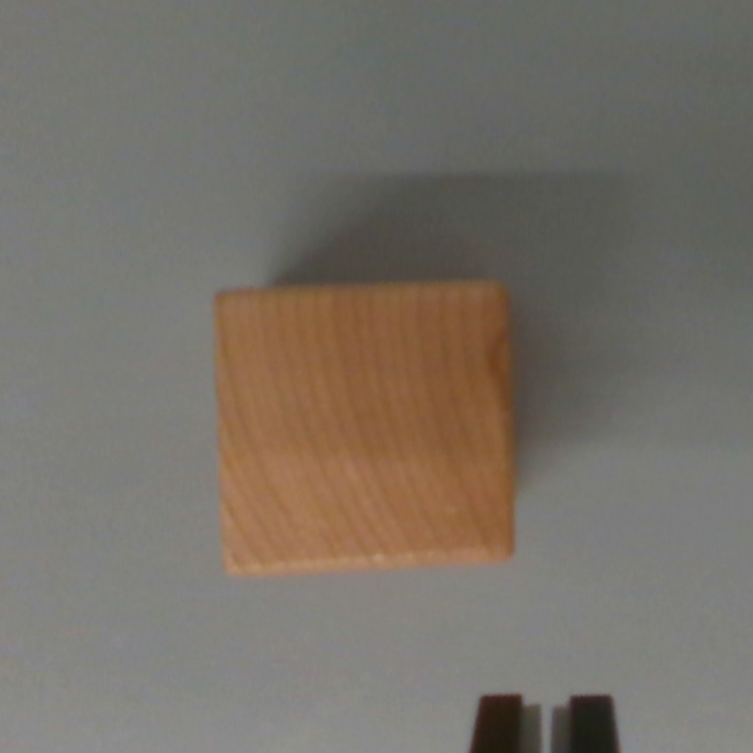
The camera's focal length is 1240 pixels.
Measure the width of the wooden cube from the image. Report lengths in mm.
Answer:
Roughly 44 mm.
